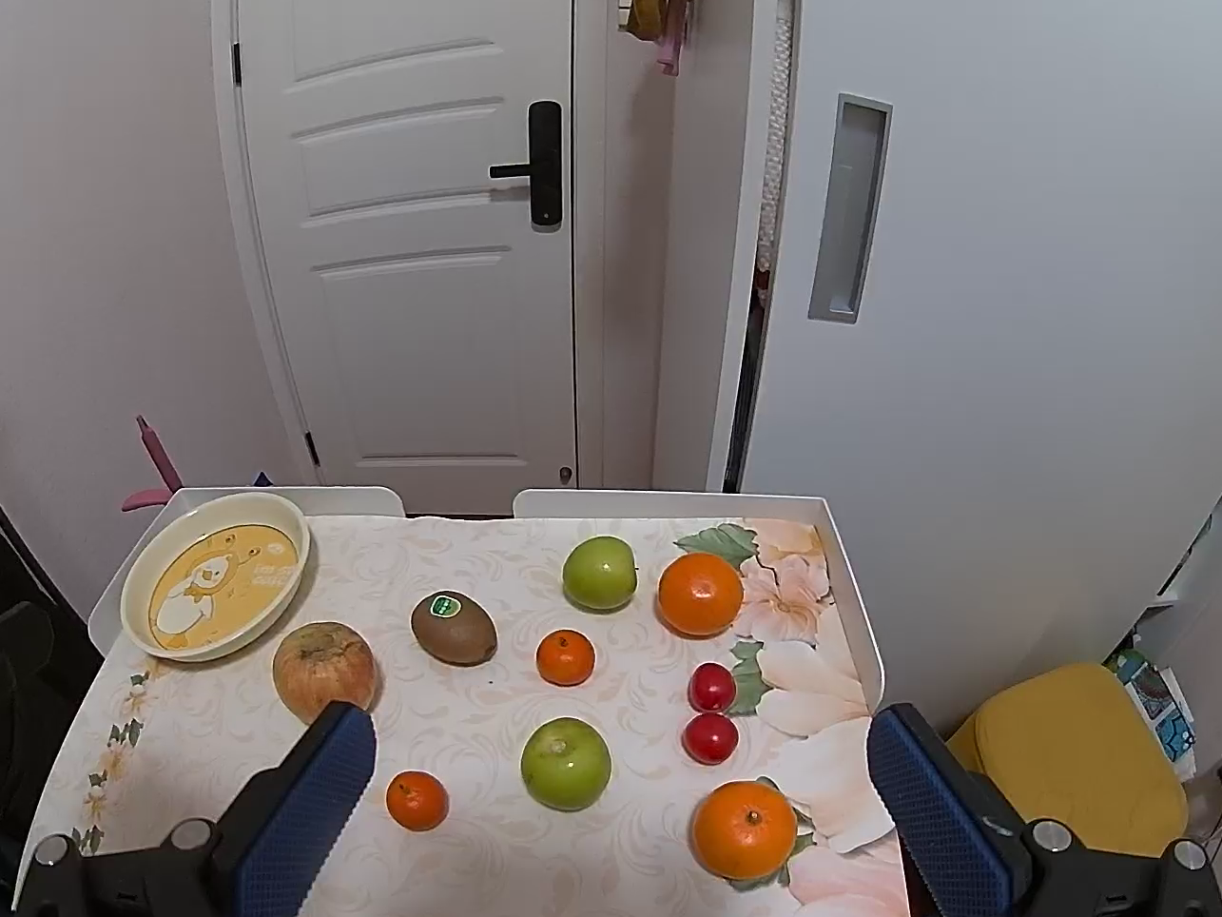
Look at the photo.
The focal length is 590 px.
Q1. what depth is the apple seen at (566, 758) at
A: 15.4 cm
B: 30.1 cm
C: 58.7 cm
D: 114.5 cm
A1. B

Q2. what depth is the plate seen at (212, 582) at
A: 211.8 cm
B: 96.3 cm
C: 43.8 cm
D: 19.9 cm
A2. C

Q3. what depth is the kiwi at
A: 8.0 cm
B: 17.5 cm
C: 38.2 cm
D: 3.7 cm
A3. C

